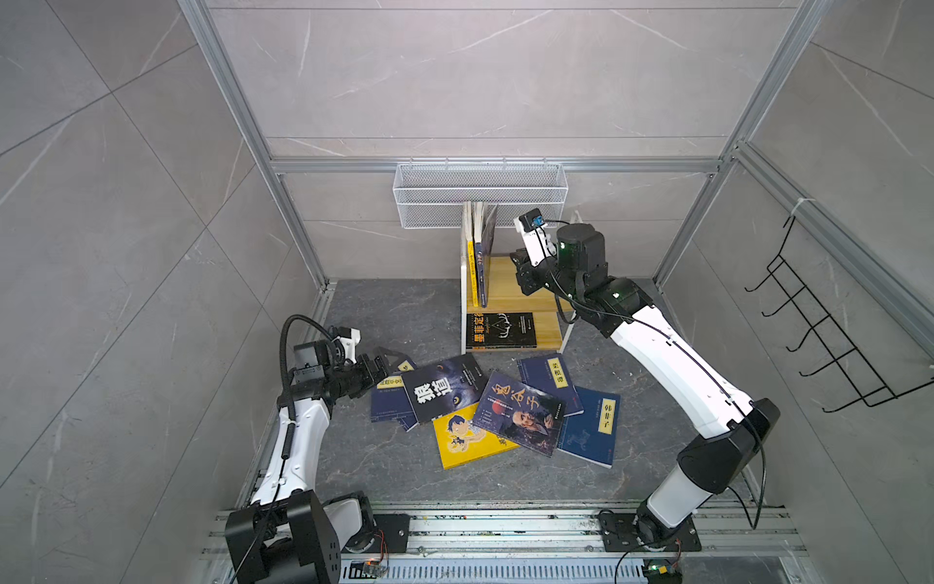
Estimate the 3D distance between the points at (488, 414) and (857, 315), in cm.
74.8
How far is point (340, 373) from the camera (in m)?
0.702
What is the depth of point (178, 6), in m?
0.675
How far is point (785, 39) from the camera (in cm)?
74.4
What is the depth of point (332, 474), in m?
0.832
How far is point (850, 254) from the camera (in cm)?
62.1
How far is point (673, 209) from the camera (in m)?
1.077
